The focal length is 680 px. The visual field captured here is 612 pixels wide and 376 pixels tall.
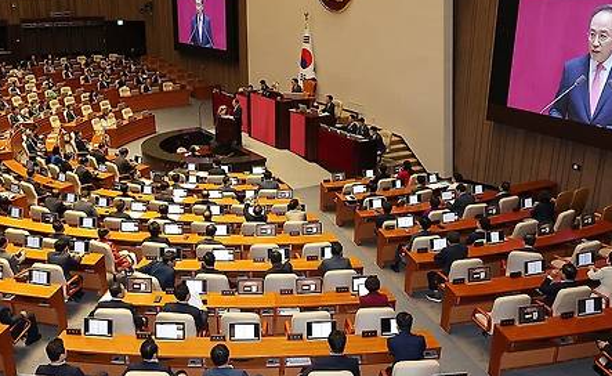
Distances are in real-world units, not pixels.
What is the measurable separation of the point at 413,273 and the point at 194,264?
389 centimetres

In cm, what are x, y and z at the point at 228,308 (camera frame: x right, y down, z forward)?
(-115, 180, 998)

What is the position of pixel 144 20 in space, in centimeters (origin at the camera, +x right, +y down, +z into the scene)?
(-917, -953, 3787)

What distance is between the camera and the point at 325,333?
8982mm

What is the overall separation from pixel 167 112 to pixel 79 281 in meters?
18.8

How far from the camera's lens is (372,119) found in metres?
21.9

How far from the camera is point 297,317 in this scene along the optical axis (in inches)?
356

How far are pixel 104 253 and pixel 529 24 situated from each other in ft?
36.6

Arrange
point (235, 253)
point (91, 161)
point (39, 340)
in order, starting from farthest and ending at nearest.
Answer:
point (91, 161)
point (235, 253)
point (39, 340)

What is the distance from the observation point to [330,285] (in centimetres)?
1067

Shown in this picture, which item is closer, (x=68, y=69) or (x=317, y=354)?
(x=317, y=354)

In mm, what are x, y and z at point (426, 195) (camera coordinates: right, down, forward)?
(2725, 175, 15685)

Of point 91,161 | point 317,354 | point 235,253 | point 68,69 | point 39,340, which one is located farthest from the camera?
point 68,69

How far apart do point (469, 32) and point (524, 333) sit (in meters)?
11.1

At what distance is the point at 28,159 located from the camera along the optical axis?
18.6 meters

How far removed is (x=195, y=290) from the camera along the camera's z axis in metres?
10.2

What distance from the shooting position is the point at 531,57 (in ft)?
54.1

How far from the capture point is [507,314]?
31.9 feet

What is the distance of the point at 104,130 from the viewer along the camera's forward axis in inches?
913

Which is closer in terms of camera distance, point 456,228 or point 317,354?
point 317,354

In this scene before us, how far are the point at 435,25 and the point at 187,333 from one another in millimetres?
12706

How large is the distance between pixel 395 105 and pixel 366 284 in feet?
39.3

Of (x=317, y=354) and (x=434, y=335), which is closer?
(x=317, y=354)
